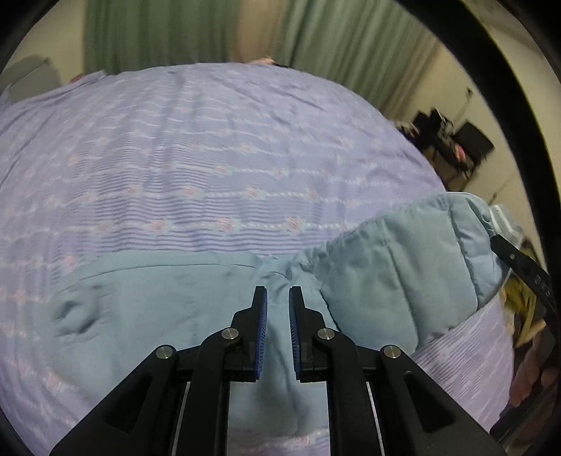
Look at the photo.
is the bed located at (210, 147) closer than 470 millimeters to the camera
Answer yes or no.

Yes

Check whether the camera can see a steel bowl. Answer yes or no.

No

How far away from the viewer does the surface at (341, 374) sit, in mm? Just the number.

55

